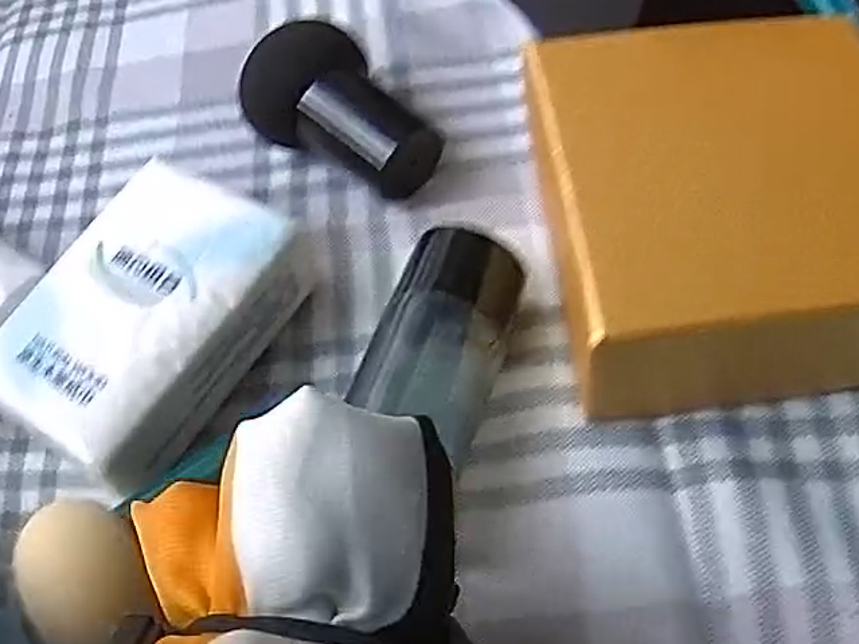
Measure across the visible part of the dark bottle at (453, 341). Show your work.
True size ~ 2.8 cm
Edge pixels: (383, 309), (501, 364)
Apparent size = sqrt((501 - 383)**2 + (364 - 309)**2) = 130 px
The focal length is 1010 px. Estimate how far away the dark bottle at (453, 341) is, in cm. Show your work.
Depth = focal length * true size / apparent size = 1010 * 2.8 / 130 = 21.8 cm
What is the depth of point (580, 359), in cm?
20.0
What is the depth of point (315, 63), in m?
0.25
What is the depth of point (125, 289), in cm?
23.0
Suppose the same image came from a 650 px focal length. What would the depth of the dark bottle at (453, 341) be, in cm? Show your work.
Depth = focal length * true size / apparent size = 650 * 2.8 / 130 = 14.0 cm
